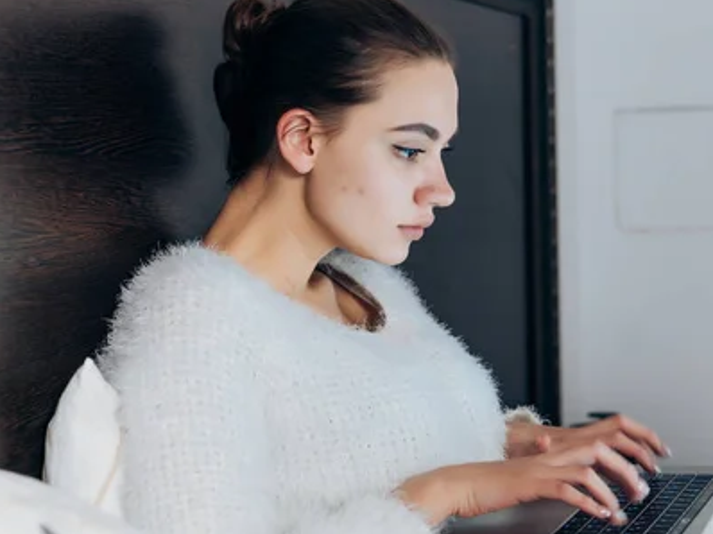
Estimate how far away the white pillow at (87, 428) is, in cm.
134.3
